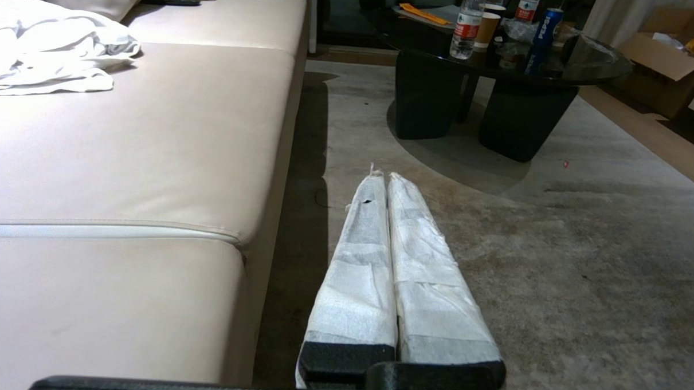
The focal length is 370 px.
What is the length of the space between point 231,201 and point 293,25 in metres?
0.920

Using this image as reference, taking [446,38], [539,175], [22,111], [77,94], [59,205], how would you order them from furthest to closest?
1. [539,175]
2. [446,38]
3. [77,94]
4. [22,111]
5. [59,205]

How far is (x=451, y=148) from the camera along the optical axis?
4.978 ft

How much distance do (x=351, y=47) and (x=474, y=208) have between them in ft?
5.405

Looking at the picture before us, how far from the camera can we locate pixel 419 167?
138.5 centimetres

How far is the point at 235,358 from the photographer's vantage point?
392 mm

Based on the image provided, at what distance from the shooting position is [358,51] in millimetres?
2400

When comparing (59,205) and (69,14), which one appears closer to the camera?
(59,205)

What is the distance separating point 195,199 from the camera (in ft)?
1.589

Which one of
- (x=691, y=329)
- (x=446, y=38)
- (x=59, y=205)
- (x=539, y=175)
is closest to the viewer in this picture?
(x=59, y=205)

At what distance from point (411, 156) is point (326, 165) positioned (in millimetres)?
341

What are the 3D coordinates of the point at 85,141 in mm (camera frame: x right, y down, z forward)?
(-392, -80, 559)

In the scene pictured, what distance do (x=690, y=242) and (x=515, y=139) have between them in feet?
2.110

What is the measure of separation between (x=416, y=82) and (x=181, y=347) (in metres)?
1.243

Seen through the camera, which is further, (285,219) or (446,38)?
(446,38)

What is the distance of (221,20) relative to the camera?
1.182 meters

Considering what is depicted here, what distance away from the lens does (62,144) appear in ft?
1.801

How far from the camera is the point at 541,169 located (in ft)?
4.759

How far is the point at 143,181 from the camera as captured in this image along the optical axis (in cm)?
49.9

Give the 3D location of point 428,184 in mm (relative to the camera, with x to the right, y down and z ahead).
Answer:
(284, -37, 1299)

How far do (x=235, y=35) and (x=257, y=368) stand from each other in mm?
889

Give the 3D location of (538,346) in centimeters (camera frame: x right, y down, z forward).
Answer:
(43.8, 34.7, 83.1)

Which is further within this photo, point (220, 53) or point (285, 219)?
point (285, 219)
